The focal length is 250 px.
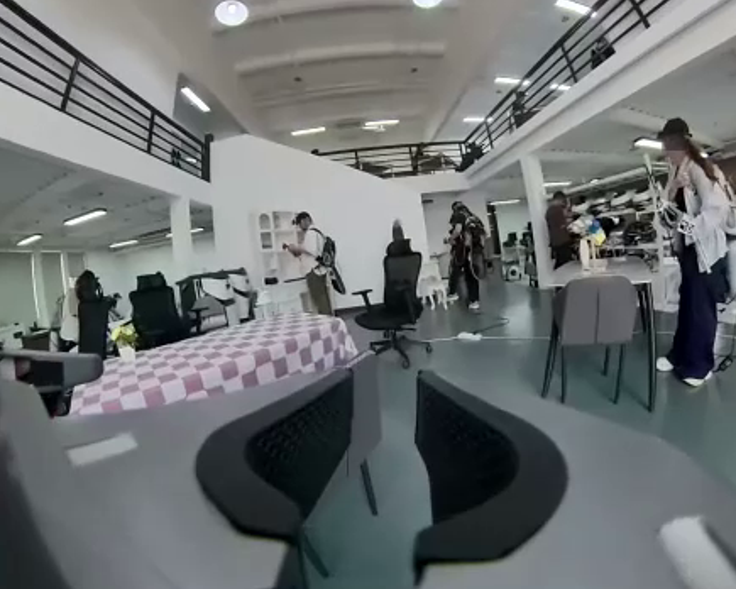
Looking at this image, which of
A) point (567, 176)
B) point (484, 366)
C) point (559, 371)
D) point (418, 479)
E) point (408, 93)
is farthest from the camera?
point (408, 93)

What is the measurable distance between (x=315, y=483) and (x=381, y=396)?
6.073ft

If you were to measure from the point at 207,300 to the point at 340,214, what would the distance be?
2182 millimetres

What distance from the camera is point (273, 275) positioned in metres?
3.496

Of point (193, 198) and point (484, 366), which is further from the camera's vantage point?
point (193, 198)

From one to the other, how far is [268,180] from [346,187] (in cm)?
123.0

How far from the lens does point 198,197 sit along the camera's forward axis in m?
3.413

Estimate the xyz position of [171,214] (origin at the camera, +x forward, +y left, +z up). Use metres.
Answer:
(3.059, 2.864, 1.053)

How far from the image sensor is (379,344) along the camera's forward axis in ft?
8.001

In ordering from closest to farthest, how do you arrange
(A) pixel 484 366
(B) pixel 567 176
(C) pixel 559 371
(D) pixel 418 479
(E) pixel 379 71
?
(D) pixel 418 479
(C) pixel 559 371
(A) pixel 484 366
(B) pixel 567 176
(E) pixel 379 71

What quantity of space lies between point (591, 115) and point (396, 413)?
125.12 inches

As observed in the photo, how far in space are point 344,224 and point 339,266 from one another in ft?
2.105

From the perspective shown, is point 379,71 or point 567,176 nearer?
point 567,176

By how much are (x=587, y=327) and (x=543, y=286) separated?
8.483 ft

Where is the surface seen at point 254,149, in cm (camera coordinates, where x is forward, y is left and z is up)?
(348.8, 187.4, 226.0)

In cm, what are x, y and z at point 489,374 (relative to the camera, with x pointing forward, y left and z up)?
(176.3, -89.4, -62.3)

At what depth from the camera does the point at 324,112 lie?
5004mm

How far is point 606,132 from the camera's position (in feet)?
5.981

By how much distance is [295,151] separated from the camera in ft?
11.600

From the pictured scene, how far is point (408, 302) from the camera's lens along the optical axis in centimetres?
214.7

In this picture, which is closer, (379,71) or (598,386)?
(598,386)

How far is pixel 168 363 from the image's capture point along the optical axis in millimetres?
883

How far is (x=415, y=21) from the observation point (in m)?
2.673
